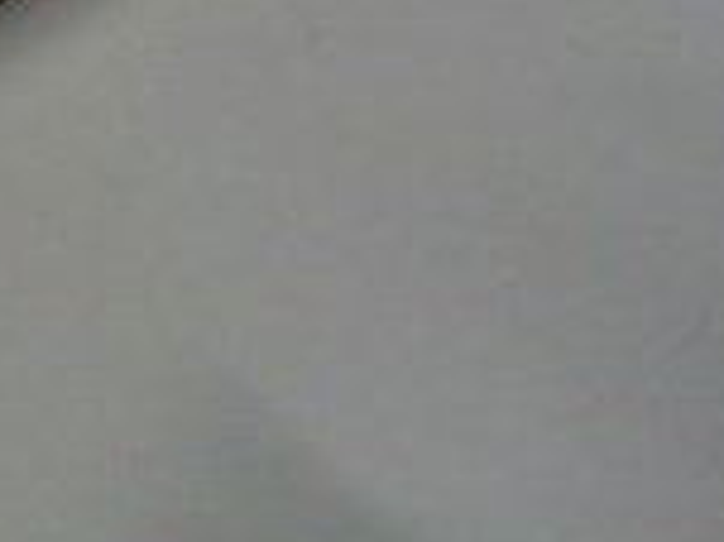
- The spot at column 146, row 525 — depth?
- 12.1 cm
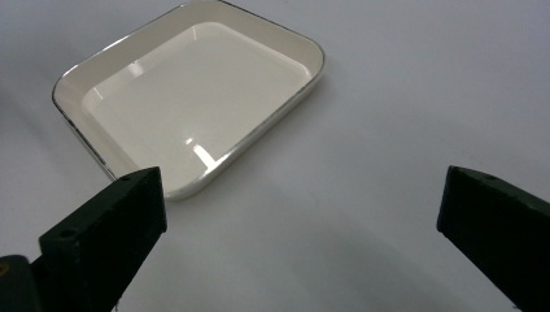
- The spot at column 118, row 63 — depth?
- 22.3 cm
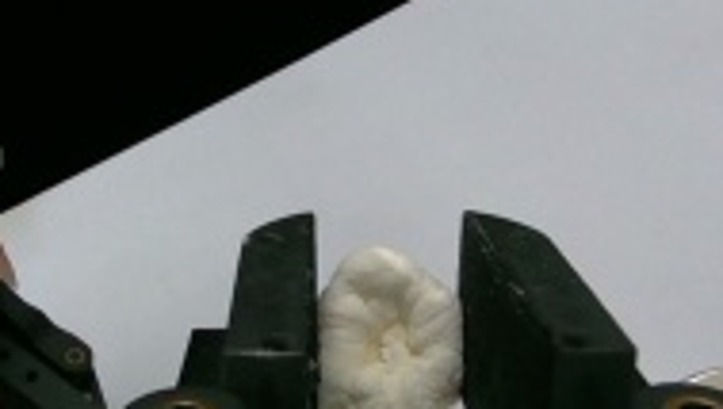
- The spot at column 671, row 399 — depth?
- 7.2 cm
